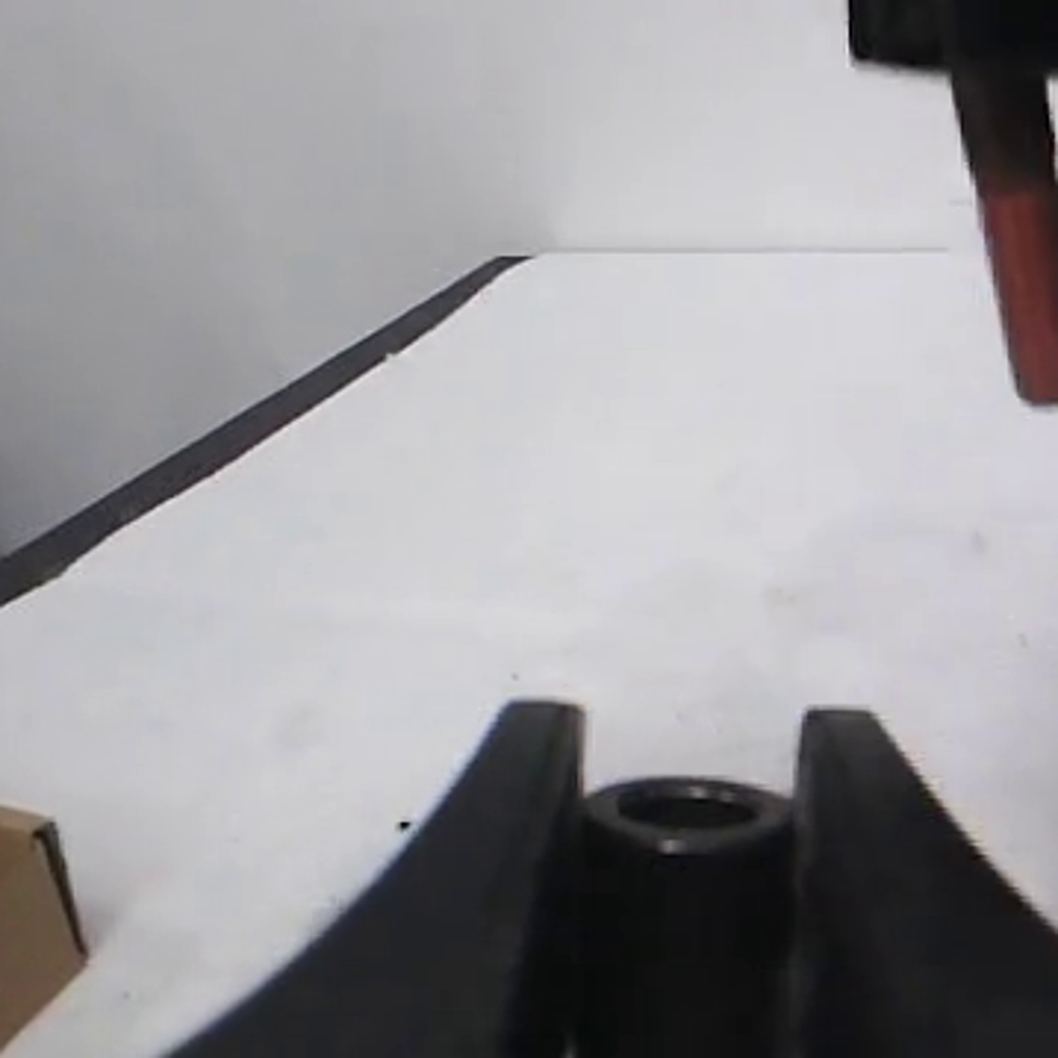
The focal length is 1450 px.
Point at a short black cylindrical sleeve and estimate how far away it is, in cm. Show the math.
Position in the image: (679, 965)
Edges: (575, 986), (790, 991)
Span in the image = √((790 - 575)² + (991 - 986)²) = 215 px
True span ≈ 1.6 cm
Distance from the camera = focal length × true span / span in the image = 1450 × 1.6 / 215 = 10.8 cm
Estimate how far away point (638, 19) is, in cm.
76.6
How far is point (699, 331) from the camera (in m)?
0.71
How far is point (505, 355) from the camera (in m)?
0.72
